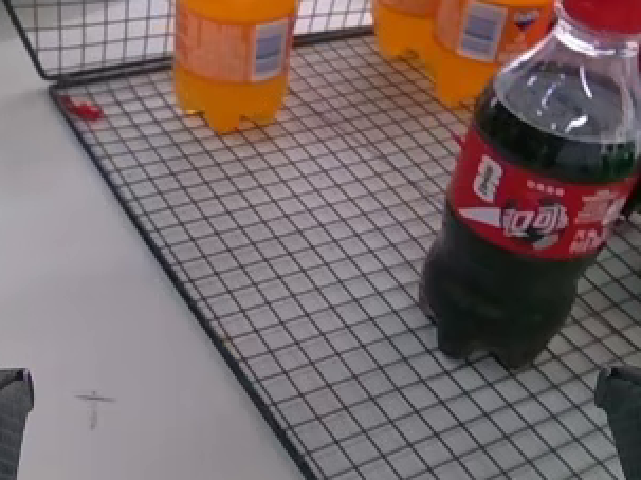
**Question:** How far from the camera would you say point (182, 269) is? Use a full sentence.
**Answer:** Measured from the camera, point (182, 269) is 374 millimetres away.

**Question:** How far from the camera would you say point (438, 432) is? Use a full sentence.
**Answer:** Measured from the camera, point (438, 432) is 323 millimetres away.

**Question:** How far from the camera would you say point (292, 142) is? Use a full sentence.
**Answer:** Measured from the camera, point (292, 142) is 471 millimetres away.

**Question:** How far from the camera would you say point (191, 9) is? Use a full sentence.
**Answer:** Measured from the camera, point (191, 9) is 419 millimetres away.

